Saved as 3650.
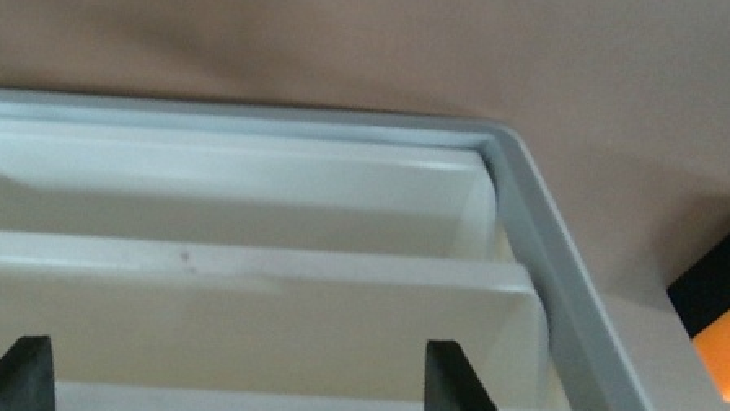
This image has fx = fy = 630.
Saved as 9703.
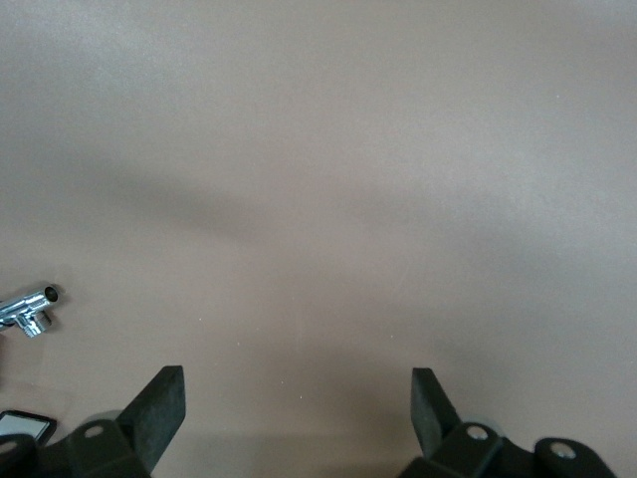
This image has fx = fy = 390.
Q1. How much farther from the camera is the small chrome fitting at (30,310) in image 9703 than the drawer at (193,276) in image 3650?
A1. 11.2 cm

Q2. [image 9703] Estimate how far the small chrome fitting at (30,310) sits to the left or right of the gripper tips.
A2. 23.8 cm left

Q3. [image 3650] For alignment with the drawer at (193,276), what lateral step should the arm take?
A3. 1.9 cm left

